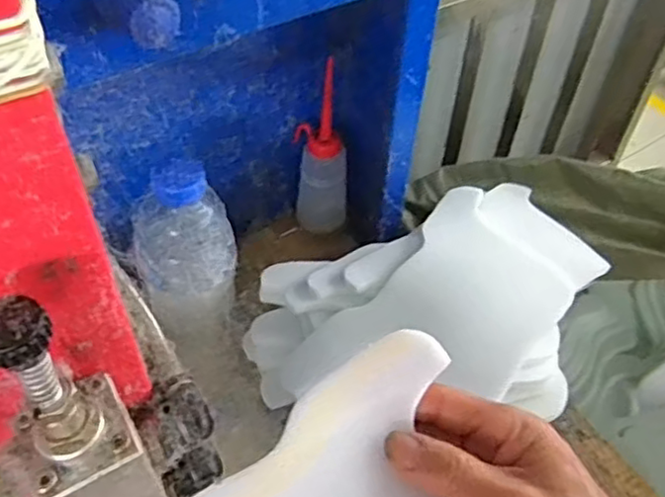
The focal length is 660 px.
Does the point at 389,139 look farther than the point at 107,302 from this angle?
Yes

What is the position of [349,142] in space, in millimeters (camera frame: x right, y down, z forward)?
(15, -106, 656)

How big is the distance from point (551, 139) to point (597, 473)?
0.576m

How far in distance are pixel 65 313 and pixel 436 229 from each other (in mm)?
422

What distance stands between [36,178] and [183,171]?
1.105ft

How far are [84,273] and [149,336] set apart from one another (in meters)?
0.071

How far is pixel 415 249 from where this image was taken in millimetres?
561

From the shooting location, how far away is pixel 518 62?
0.845m

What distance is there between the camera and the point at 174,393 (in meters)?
0.245

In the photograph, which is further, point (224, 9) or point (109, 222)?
point (109, 222)

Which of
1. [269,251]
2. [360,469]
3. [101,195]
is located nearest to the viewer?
[360,469]

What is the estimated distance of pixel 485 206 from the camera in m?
0.622

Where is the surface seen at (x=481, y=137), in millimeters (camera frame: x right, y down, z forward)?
(201, -154, 925)

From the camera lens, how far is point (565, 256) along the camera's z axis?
1.874 ft

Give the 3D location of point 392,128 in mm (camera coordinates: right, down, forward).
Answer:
(48, -101, 558)

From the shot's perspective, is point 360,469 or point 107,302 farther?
point 360,469

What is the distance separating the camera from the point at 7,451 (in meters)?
0.197

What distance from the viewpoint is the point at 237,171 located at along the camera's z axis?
0.623m

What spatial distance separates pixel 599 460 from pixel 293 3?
42.4 centimetres

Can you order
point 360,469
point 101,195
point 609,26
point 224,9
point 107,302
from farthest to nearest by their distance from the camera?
point 609,26 > point 101,195 > point 224,9 > point 360,469 > point 107,302

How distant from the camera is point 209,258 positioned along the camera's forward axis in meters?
0.529

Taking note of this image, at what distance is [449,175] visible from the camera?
751 millimetres

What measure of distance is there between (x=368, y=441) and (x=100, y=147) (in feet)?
1.101
